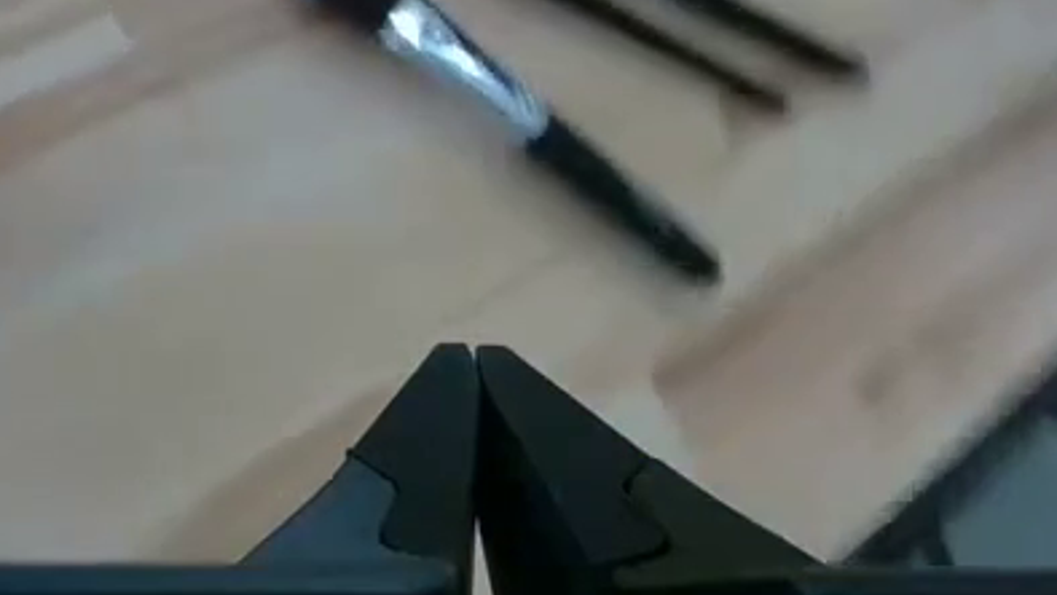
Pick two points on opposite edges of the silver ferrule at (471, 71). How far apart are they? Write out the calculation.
Physical span ≈ 5.0 cm
Edges: (390, 11), (547, 128)
Span in the image = √((547 - 390)² + (128 - 11)²) = 196 px
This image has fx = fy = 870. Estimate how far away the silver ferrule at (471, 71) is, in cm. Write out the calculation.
Depth = focal length × physical span / span in the image = 870 × 5.0 / 196 = 22.2 cm
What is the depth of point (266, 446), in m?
0.204
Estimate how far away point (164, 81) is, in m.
0.192
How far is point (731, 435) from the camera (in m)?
0.263
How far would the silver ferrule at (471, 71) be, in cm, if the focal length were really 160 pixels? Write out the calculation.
Depth = focal length × physical span / span in the image = 160 × 5.0 / 196 = 4.1 cm
